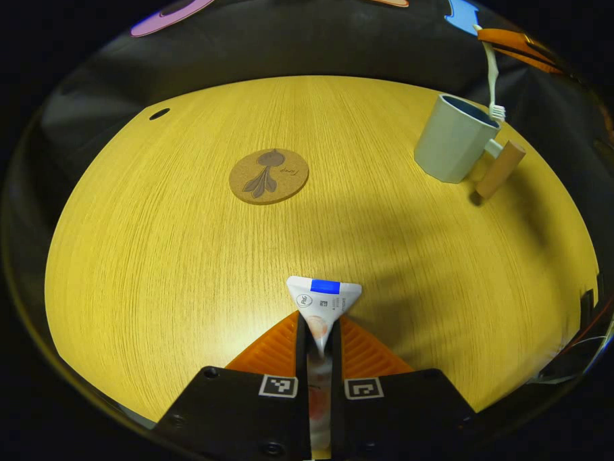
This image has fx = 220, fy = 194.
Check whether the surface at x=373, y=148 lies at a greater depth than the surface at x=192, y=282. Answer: Yes.
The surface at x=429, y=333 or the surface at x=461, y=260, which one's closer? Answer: The surface at x=429, y=333.
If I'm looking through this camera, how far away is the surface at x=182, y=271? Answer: Approximately 0.165 meters.
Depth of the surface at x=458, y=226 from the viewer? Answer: Approximately 0.186 meters.
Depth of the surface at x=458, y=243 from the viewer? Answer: Approximately 0.176 meters.
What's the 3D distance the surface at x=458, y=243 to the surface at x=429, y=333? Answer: Approximately 0.105 meters.
